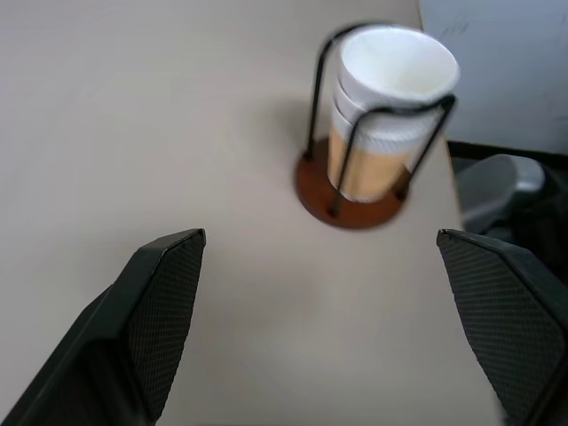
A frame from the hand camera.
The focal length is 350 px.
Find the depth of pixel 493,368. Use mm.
77 millimeters

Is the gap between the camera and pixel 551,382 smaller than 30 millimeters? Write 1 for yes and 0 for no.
0

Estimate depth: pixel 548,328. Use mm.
61 millimeters

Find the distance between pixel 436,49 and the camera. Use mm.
213 millimeters

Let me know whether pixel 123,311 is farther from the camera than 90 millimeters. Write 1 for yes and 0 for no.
0

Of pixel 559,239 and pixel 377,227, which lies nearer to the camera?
Pixel 377,227

